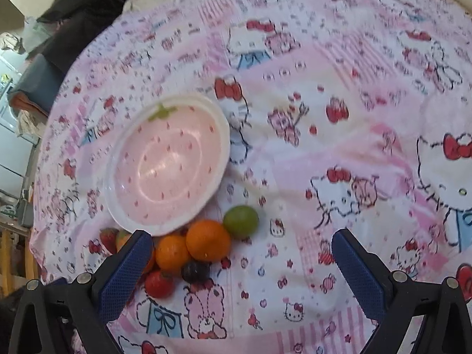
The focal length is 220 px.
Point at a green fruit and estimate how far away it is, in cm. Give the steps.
Position in the image: (242, 219)
Opposite edges: (228, 231), (255, 210)
Apparent size = √((255 − 228)² + (231 − 210)²) = 34 px
Actual size ≈ 3.2 cm
Depth = focal length × actual size ÷ apparent size = 220 × 3.2 ÷ 34 = 20.7 cm
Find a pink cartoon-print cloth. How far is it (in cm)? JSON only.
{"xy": [377, 114], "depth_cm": 19.5}
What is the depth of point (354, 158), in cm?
19.4
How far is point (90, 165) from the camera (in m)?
0.313
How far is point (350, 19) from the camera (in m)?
0.257
